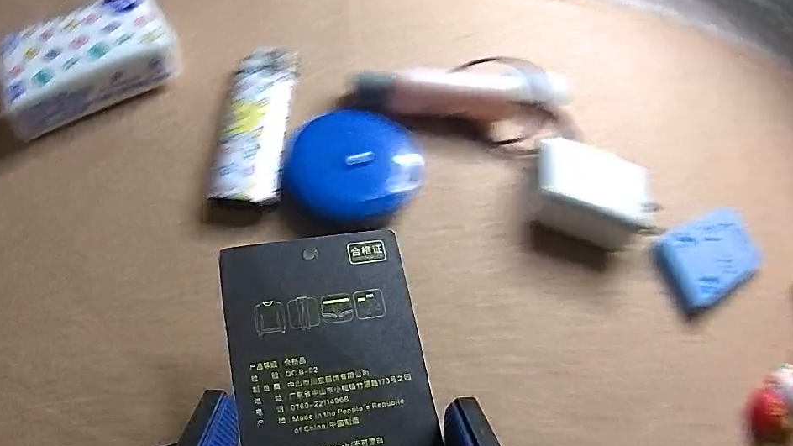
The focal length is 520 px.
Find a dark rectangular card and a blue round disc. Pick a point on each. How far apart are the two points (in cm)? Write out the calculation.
Dark rectangular card: pixel (339, 425), depth: about 12.3 cm
Blue round disc: pixel (354, 167), depth: about 19.0 cm
Offset across the image: about 7.6 cm
Depth offset = 19.0 - 12.3 = 6.7 cm
Straight-line distance = sqrt(offset across the image^2 + depth offset^2) = sqrt(7.6^2 + 6.7^2) = 10.1 cm
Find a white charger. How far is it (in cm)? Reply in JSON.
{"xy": [591, 194], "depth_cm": 18.8}
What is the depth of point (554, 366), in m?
0.18
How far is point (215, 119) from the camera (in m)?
0.21
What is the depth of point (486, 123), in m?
0.23
